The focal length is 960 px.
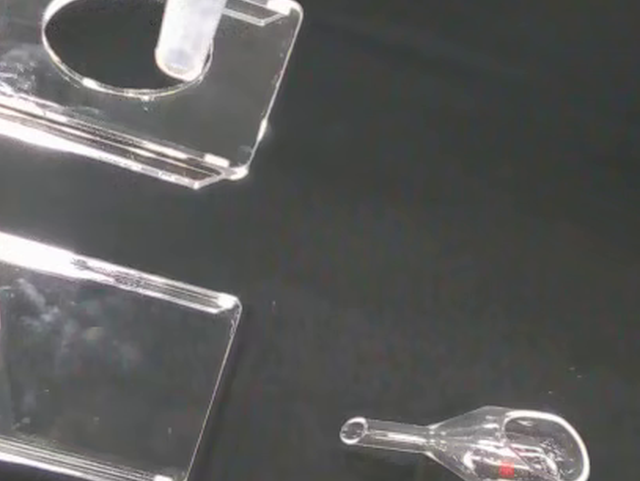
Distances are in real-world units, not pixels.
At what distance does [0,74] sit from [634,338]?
0.330 metres

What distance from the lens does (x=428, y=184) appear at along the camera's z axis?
0.507 metres

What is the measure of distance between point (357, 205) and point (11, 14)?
242 millimetres

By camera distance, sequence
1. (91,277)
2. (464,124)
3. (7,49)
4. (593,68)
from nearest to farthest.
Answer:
(7,49)
(91,277)
(464,124)
(593,68)

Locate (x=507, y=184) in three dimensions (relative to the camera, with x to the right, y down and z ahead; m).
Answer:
(0.102, -0.030, 0.518)

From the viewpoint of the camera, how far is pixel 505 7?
615 millimetres

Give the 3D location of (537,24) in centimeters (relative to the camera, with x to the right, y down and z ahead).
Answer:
(13.8, -13.7, 60.9)

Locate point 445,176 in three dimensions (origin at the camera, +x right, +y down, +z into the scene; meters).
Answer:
(0.067, -0.034, 0.513)

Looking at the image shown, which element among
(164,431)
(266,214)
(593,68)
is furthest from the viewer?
(593,68)

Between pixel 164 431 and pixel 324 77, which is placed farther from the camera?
pixel 324 77

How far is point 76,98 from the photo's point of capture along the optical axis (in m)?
0.259

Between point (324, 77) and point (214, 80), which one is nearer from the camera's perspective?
point (214, 80)

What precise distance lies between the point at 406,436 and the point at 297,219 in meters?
0.126

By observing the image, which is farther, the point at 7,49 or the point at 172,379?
the point at 172,379

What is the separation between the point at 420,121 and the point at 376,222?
0.082m

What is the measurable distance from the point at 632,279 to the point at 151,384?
9.90 inches

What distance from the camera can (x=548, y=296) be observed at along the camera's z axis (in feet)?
1.556

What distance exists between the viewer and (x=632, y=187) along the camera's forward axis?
0.534 m

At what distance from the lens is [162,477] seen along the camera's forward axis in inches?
15.01

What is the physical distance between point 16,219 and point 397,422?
19.5 centimetres

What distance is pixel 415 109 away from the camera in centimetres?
54.1

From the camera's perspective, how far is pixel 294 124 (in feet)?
1.691

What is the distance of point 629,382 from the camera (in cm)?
45.1
